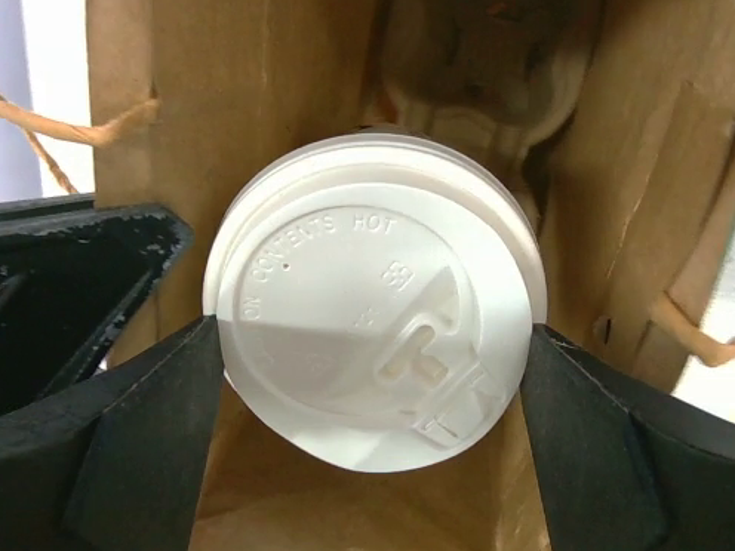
Depth reading at the point at (86,458)?
approximately 0.078m
Would you say the takeout coffee at (356,305) lies more than 0.22m from where the camera is?
no
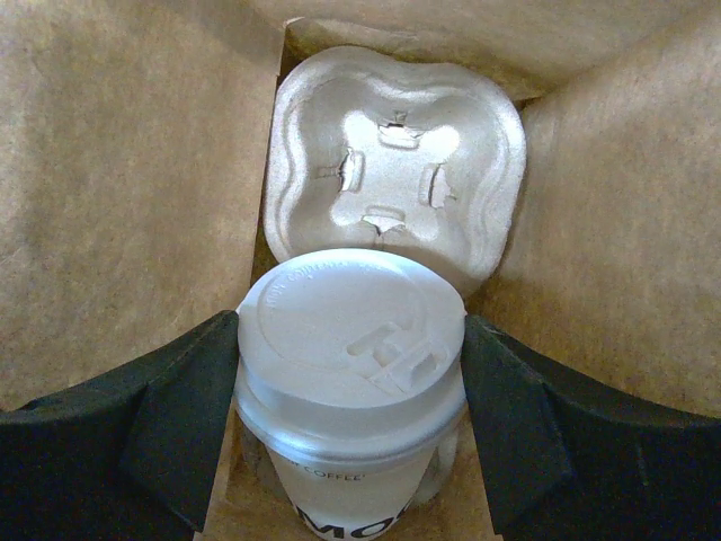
Depth reading at the cup at (350,339)?
approximately 0.136m
Would you say the point at (332,311) lies more than 0.068m from where the camera is?
yes
